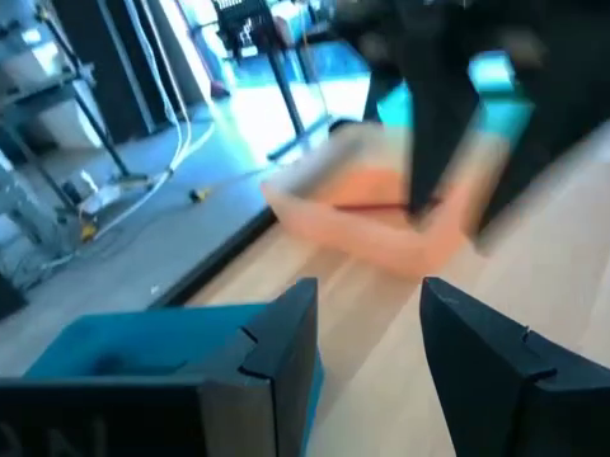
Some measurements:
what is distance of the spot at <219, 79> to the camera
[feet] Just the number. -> 16.9
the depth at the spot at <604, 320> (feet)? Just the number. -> 1.0
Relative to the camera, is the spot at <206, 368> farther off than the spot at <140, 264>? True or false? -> False.
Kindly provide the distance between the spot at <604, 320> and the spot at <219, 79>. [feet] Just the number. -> 17.6
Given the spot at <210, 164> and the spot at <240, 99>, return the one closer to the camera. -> spot at <210, 164>
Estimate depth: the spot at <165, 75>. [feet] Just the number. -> 16.0
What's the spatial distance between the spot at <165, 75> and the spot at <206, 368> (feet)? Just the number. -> 17.7
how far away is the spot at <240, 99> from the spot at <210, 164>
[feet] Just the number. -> 5.9
